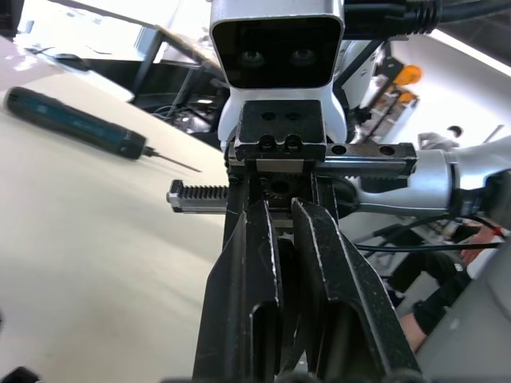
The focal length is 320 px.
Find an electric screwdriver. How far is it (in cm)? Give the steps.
Pixel: (77, 122)
Edges: (98, 147), (107, 122)
Size in the image = √((107 - 98)² + (147 - 122)²) = 27 px
Physical size ≈ 3.5 cm
Distance = focal length · physical size / size in the image = 320 · 3.5 / 27 = 41.5 cm
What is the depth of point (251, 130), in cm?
11.8
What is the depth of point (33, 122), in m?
0.385
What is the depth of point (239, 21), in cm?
9.5
